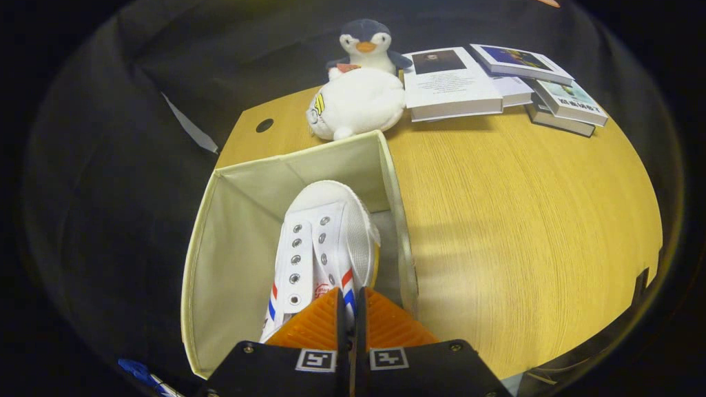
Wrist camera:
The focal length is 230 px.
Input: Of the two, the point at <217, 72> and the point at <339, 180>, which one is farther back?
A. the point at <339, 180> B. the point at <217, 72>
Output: B
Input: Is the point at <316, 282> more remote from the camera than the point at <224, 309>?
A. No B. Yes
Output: A
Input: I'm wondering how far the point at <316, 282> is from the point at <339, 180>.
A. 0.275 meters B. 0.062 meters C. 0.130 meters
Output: C
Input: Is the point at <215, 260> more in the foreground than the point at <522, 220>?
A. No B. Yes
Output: B
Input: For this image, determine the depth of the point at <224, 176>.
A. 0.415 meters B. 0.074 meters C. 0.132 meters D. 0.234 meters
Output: D
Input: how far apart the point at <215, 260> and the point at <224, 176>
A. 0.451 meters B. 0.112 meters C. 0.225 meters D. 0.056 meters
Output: B
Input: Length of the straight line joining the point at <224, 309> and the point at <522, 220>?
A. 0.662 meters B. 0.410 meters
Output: B
